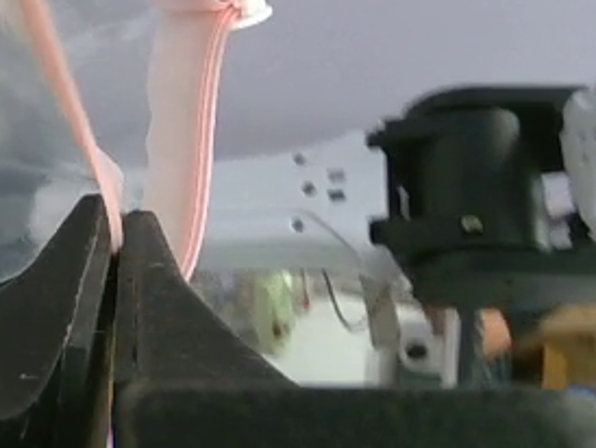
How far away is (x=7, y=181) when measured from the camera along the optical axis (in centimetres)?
45.7

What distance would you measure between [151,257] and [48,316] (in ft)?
0.077

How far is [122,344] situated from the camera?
0.086m

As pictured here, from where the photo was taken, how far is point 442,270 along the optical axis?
0.381 metres

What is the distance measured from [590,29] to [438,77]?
4.83 inches

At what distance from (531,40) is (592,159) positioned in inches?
15.53

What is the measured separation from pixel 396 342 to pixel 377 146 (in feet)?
1.641

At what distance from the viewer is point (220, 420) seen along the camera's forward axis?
0.034 meters

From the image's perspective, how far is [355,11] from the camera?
71.2cm

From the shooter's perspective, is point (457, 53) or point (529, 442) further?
point (457, 53)

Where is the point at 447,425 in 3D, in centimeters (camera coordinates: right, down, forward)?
(0.6, 0.8, 3.5)

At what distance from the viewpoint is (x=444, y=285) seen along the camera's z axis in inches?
15.25

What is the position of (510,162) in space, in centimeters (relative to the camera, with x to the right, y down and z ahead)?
(9.2, -2.8, 39.5)

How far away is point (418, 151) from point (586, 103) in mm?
76

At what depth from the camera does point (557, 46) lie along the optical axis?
2.369 ft

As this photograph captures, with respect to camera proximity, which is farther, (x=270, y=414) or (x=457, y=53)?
(x=457, y=53)

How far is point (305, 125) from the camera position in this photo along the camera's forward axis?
0.794 meters

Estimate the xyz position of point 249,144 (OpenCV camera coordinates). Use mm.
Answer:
(-47, -76, 815)

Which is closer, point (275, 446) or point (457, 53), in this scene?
point (275, 446)

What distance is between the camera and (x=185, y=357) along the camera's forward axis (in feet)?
0.271
